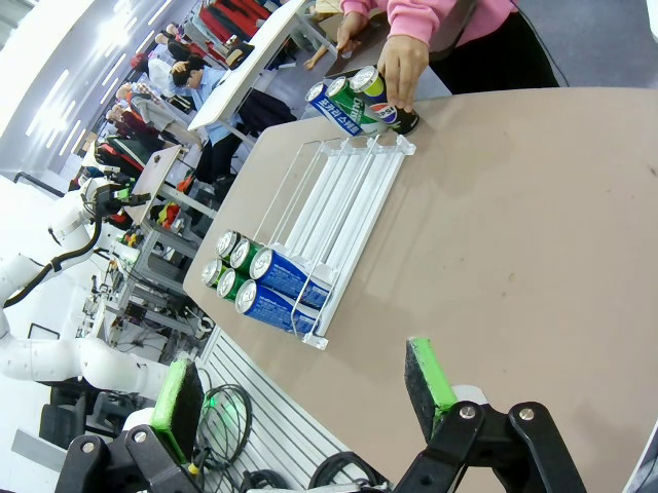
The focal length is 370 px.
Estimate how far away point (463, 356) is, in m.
0.413
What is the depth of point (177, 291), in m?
2.735
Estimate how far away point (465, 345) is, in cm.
41.7
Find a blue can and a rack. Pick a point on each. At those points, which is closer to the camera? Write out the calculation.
Blue can: at (275, 272), depth ≈ 53.0 cm
Rack: at (325, 223), depth ≈ 70.5 cm
Compare the depths: 53.0 < 70.5
Answer: blue can
